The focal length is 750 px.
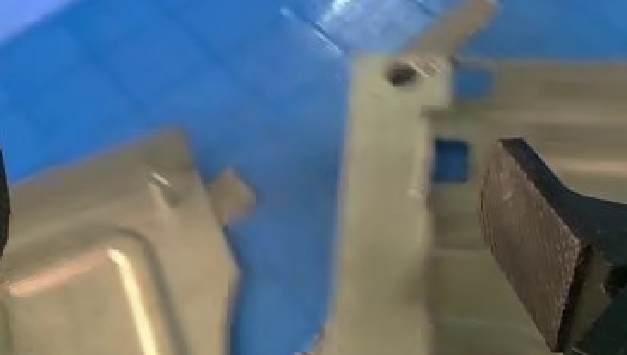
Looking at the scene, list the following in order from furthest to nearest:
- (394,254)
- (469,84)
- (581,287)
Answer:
(469,84) > (394,254) > (581,287)

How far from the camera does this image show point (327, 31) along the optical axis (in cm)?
26.3

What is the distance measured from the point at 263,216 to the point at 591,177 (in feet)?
0.296

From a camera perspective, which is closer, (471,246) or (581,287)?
(581,287)

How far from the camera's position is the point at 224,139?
0.787 ft

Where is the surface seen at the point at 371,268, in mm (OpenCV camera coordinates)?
(12, 20, 178)

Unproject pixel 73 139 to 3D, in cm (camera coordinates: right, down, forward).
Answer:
(-8.3, -1.3, 24.8)

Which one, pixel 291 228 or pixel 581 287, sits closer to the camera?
pixel 581 287

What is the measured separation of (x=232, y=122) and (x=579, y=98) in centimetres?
10.2

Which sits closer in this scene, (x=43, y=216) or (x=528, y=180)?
(x=528, y=180)

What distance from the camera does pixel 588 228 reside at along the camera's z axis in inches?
5.14

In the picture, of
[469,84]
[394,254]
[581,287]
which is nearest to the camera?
[581,287]

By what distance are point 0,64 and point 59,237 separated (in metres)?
0.094

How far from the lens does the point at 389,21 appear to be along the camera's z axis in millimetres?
262

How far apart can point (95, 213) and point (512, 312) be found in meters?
0.118

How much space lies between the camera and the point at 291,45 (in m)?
0.261

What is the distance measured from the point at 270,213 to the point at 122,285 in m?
0.047

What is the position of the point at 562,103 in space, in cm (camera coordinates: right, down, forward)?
(6.8, -2.1, 22.1)

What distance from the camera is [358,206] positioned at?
18.7 cm

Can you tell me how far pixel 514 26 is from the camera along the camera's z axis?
256mm

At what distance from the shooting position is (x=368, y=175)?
0.193m

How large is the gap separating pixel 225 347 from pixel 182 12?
0.135m

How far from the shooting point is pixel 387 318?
171 mm
